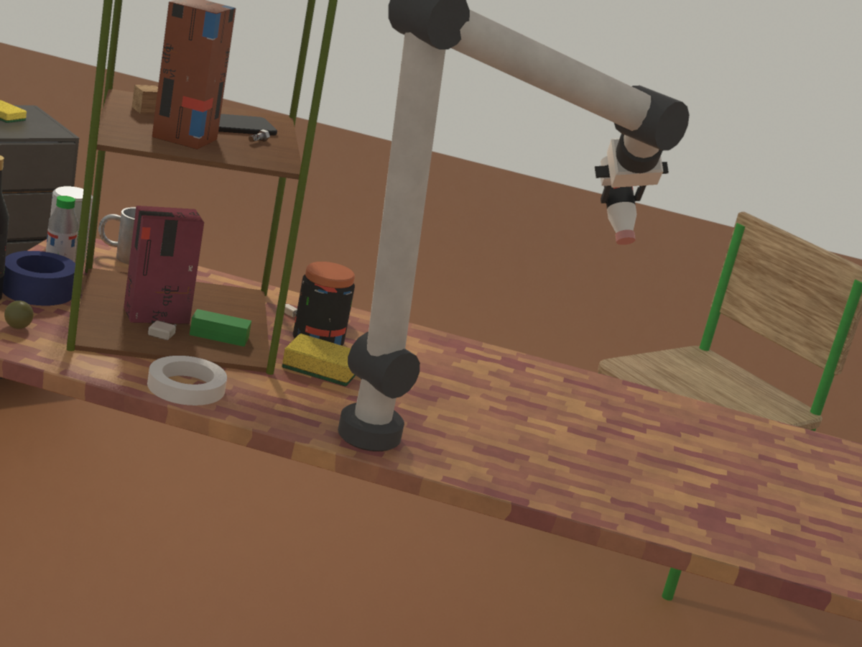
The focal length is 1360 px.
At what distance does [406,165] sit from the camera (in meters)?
1.781

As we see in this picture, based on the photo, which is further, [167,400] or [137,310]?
[137,310]

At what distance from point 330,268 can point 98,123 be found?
0.473m

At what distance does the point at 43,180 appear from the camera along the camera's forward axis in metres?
3.539

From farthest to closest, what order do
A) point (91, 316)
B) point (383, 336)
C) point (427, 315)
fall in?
1. point (427, 315)
2. point (91, 316)
3. point (383, 336)

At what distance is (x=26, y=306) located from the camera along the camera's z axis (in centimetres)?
206.5

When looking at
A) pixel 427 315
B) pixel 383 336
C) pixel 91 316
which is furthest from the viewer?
pixel 427 315

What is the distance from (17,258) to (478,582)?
59.00 inches

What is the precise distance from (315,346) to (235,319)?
13.8 centimetres

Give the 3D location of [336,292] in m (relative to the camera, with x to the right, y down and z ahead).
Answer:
(-0.151, -0.050, 2.185)

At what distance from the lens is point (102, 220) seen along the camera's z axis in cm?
240.2

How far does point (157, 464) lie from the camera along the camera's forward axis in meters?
3.466

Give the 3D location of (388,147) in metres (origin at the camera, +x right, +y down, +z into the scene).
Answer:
(-0.207, -0.864, 6.706)

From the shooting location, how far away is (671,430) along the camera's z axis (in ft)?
7.265

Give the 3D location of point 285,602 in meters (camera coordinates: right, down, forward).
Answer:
(-0.323, 0.620, 3.027)

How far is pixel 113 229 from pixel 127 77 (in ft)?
7.350

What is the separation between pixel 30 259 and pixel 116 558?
1.036m

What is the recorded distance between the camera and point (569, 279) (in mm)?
5429

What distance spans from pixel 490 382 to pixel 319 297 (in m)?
0.316

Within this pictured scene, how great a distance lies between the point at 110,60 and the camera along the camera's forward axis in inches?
86.32

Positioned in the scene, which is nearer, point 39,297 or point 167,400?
point 167,400

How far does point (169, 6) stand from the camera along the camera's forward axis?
1.942 metres

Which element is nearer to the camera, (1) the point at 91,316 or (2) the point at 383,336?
(2) the point at 383,336
